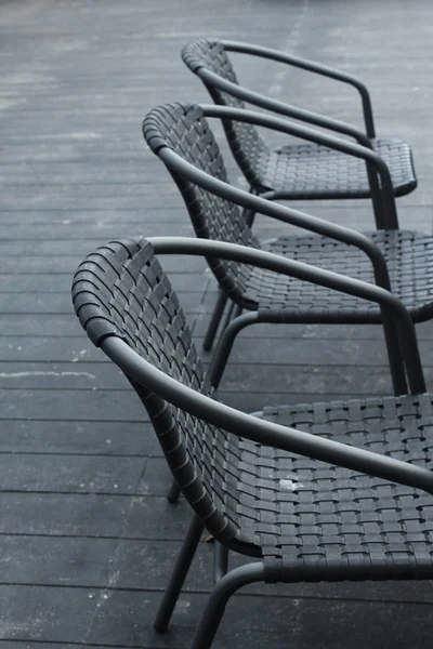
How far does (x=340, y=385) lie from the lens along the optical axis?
8.76ft

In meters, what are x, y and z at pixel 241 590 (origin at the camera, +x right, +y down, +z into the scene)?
(0.05, 0.50, 1.97)

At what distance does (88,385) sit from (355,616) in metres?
1.08

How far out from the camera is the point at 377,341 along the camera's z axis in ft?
9.46

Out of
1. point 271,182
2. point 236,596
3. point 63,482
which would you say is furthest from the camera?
point 271,182

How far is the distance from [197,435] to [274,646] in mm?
489

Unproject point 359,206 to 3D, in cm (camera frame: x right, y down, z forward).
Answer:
(53, -44, 387)

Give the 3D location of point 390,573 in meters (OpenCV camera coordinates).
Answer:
(0.23, 0.34, 1.42)

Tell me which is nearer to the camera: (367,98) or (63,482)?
(63,482)

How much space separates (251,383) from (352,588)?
84 cm

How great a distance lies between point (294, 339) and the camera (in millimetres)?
2930

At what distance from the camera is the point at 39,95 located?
224 inches

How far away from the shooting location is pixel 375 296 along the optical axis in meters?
1.79

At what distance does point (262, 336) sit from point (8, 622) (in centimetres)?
125

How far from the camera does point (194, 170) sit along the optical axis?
6.68ft

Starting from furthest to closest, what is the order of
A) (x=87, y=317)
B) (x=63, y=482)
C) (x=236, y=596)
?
(x=63, y=482), (x=236, y=596), (x=87, y=317)

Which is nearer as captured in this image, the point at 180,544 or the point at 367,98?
the point at 180,544

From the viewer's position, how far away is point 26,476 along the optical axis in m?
2.37

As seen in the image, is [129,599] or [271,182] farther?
[271,182]

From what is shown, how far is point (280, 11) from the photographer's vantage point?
743cm

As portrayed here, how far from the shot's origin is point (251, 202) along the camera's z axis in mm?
2029

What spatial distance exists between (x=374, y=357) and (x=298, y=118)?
66cm

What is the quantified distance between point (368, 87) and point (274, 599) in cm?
393
